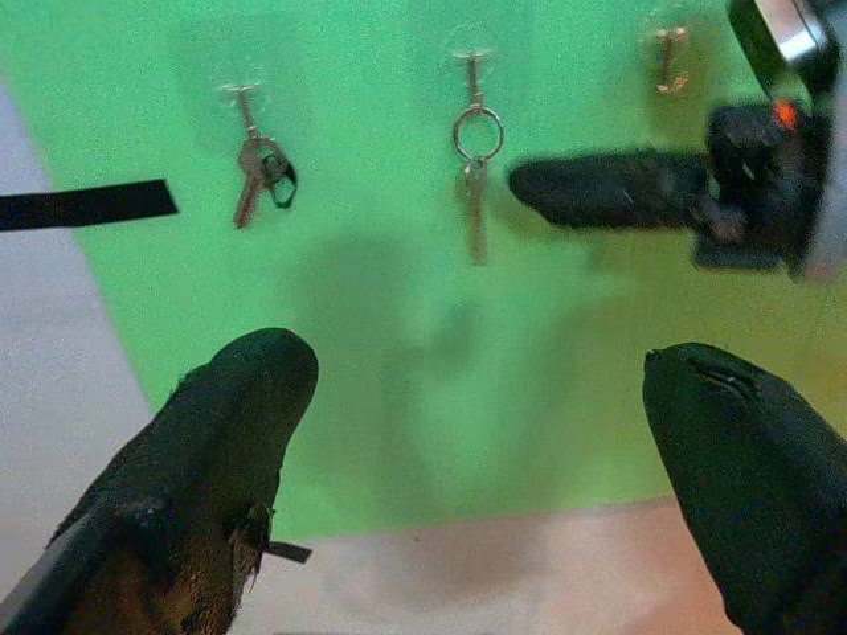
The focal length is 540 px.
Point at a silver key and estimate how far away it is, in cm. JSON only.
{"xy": [478, 166], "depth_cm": 26.3}
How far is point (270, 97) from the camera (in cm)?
23.9
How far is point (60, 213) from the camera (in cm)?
25.9
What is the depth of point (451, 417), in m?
0.352
